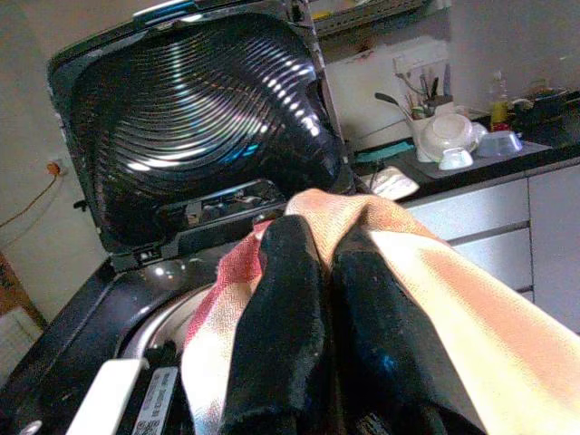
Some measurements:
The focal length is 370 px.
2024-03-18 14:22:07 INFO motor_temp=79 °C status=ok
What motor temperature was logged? The logged motor temperature was 79 °C.
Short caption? Gripper holding cloth at an open washer
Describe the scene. Two black gripper fingers hold a piece of orange, white and reddish cloth over an appliance with a raised, shiny dark lid. Behind it is a kitchen counter with a dark top, pale drawers, bowls and a container of utensils. A cord is plugged into the wall on the left.
Can you see whether the spot at [337, 261] or the spot at [217, 23] is farther from the camera? The spot at [217, 23] is the farther one.
The raised washer lid near [199, 110] or the spot at [228, 323]: which one is farther away from the camera? The raised washer lid near [199, 110] is more distant.
